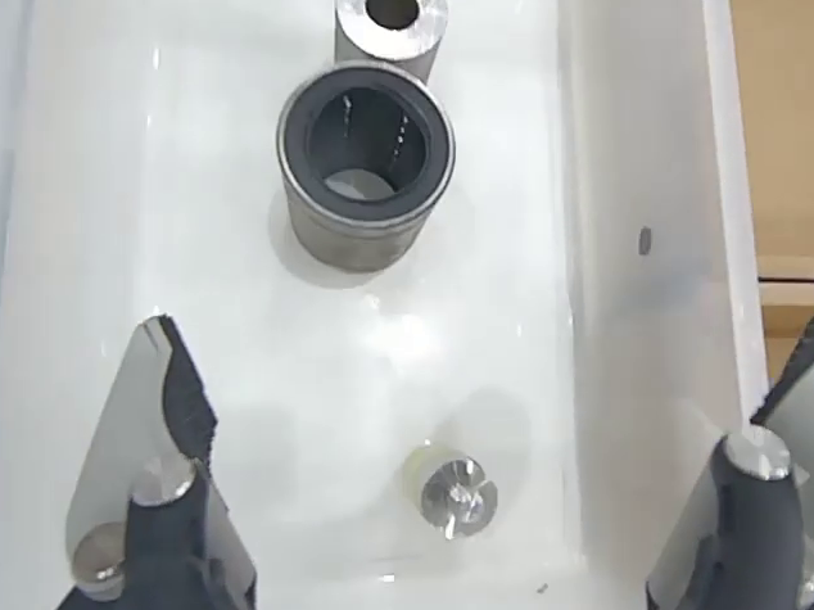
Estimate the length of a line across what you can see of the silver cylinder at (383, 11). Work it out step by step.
Actual size ≈ 3.8 cm
Edges: (335, 1), (446, 26)
Size in pixels = √((446 − 335)² + (26 − 1)²) = 114 px
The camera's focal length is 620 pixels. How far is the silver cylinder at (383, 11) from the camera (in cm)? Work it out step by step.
Distance from the camera = focal length × actual size / size in pixels = 620 × 3.8 / 114 = 20.7 cm
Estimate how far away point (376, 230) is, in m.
0.179
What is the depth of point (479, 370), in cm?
24.7
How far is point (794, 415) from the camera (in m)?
0.090
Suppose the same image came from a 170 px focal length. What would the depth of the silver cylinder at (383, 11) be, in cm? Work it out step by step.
Distance from the camera = focal length × actual size / size in pixels = 170 × 3.8 / 114 = 5.7 cm
